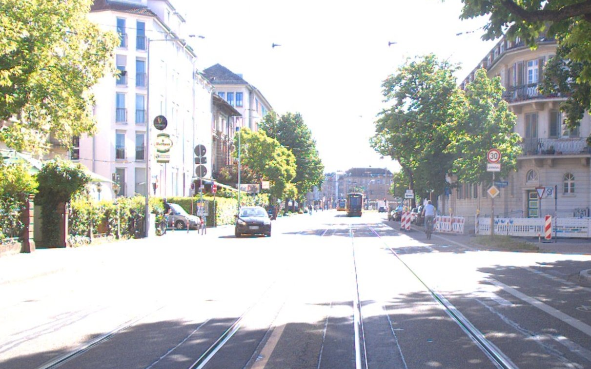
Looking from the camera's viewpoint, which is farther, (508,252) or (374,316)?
(508,252)

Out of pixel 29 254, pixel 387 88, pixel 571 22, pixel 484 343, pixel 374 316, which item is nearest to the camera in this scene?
pixel 484 343

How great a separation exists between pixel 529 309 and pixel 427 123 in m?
41.9

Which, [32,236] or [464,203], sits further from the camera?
[464,203]

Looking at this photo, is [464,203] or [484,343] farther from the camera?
[464,203]

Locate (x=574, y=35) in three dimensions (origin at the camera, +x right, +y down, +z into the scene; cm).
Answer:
(673, -344, 1857)

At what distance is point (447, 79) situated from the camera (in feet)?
173

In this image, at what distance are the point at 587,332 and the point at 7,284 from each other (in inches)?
457

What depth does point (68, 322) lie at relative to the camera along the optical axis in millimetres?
10852

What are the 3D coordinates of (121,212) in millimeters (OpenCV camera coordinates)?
(-7154, 1106, 33493)

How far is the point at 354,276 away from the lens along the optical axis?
17.7 meters

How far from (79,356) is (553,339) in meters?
5.27

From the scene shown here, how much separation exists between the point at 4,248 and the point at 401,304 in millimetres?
14157

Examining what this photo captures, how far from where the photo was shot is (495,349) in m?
8.47

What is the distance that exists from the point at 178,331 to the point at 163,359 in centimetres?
171

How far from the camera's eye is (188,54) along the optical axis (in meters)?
76.0

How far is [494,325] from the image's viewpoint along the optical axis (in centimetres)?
1009

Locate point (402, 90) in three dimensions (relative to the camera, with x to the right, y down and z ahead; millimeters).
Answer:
(7912, -6615, 57872)

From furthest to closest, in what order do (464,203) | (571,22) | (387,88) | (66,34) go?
(464,203), (387,88), (66,34), (571,22)

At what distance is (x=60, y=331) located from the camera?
9.93 meters

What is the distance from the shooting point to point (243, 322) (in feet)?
34.4

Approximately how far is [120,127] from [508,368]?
183 feet

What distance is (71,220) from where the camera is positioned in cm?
2792
